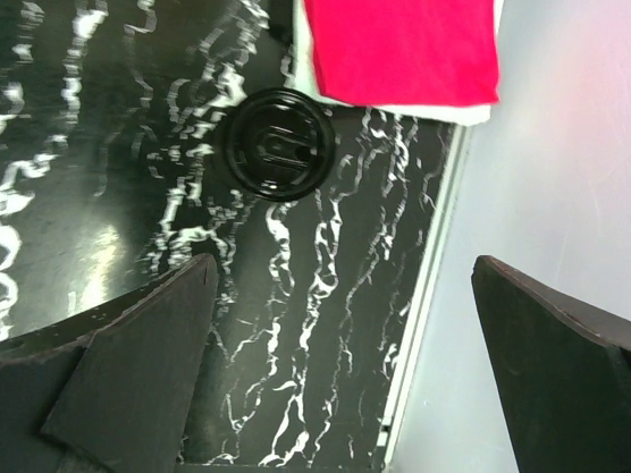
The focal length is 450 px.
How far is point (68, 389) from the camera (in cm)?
7.0
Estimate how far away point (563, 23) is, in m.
0.505
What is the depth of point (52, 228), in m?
0.359
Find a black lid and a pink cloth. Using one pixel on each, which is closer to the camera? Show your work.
Black lid: pixel (277, 141), depth ≈ 36.5 cm
Pink cloth: pixel (397, 1), depth ≈ 42.6 cm
Depths: 36.5 < 42.6
Closer to the camera: black lid
